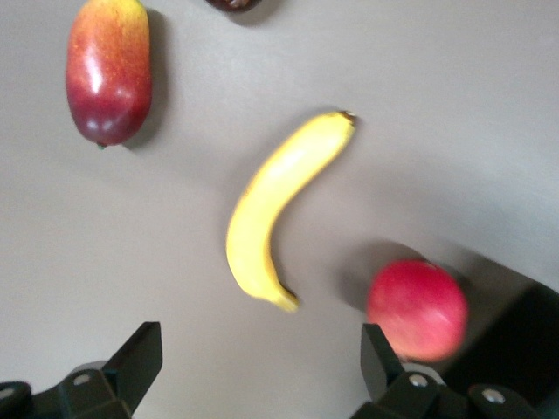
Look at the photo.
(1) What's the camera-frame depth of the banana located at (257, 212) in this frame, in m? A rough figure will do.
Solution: about 0.28 m
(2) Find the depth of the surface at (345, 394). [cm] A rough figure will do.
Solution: about 36 cm
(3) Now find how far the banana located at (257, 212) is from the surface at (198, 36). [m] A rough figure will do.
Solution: about 0.16 m
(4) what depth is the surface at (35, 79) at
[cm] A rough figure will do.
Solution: about 33 cm
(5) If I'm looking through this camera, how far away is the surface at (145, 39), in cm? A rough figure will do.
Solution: about 27 cm
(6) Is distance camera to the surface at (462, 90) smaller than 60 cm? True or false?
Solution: true
